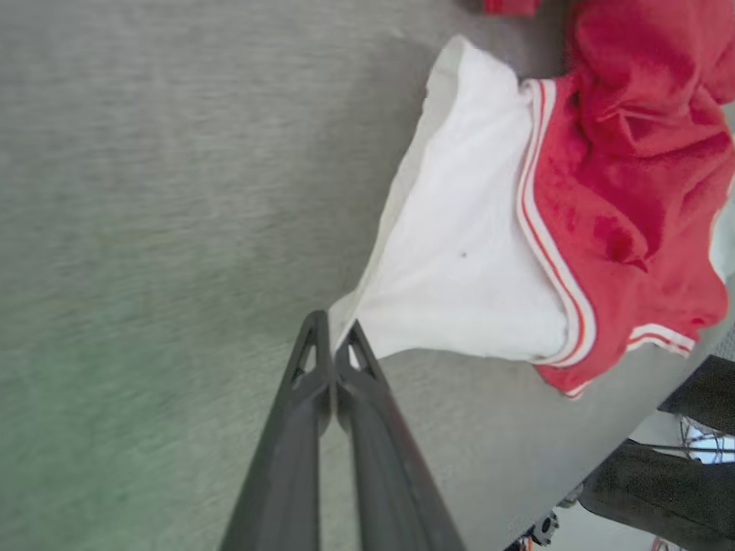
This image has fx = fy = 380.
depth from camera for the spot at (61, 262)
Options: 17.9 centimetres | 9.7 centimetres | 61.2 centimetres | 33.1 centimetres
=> 9.7 centimetres
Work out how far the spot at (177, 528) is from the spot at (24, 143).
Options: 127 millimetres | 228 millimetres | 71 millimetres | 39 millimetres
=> 127 millimetres
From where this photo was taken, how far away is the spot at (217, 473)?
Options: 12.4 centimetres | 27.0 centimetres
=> 12.4 centimetres
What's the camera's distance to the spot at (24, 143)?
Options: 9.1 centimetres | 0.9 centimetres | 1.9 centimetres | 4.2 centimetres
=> 9.1 centimetres
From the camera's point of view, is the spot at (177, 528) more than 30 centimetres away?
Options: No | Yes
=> No
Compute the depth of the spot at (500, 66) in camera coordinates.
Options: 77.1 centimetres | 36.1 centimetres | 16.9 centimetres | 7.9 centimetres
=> 16.9 centimetres
